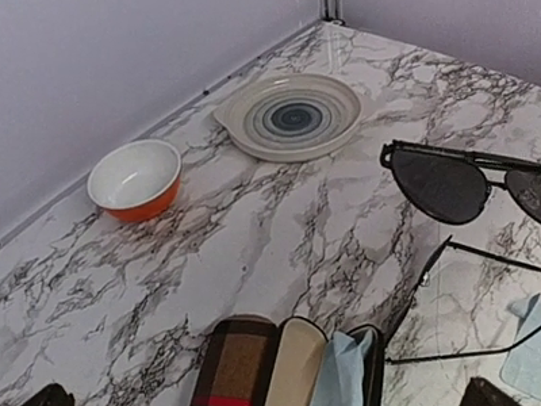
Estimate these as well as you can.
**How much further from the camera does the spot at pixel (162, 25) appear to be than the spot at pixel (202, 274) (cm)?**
About 15.9 centimeters.

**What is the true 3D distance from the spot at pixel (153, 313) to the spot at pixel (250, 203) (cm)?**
About 17.3 centimeters.

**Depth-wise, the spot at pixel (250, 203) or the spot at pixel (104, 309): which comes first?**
The spot at pixel (104, 309).

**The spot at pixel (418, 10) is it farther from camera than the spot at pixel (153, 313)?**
Yes.

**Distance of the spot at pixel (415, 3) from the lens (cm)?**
About 76.6 centimeters.

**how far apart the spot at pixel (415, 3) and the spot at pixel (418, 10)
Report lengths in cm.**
About 1.4 centimeters.

